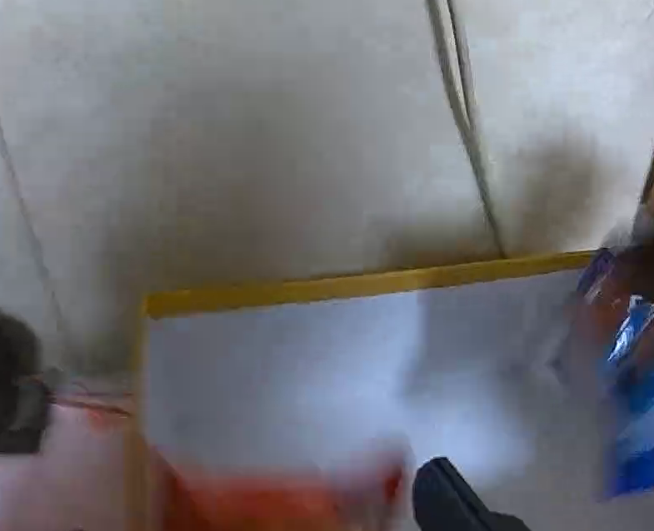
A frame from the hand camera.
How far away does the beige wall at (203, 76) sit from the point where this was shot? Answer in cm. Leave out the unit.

26.4

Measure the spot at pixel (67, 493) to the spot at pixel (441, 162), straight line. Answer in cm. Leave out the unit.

32.9

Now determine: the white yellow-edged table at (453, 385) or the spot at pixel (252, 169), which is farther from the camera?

white yellow-edged table at (453, 385)

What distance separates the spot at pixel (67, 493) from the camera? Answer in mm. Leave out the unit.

283

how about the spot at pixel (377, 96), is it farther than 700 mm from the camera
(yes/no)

no

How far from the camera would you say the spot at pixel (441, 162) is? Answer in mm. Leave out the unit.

325

